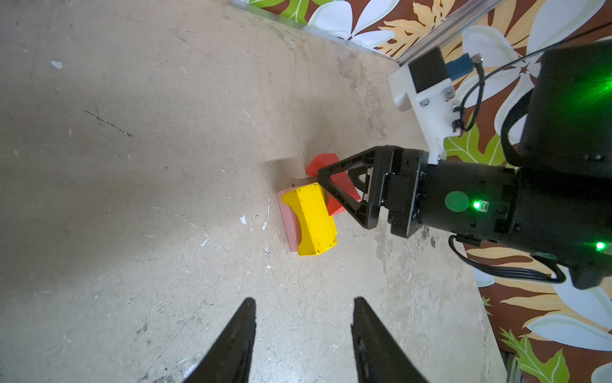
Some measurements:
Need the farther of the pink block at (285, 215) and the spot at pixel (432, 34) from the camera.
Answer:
The spot at pixel (432, 34)
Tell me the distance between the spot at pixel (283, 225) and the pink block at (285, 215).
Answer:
~1.1 centimeters
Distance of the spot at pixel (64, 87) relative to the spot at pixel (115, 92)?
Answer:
~2.7 centimeters
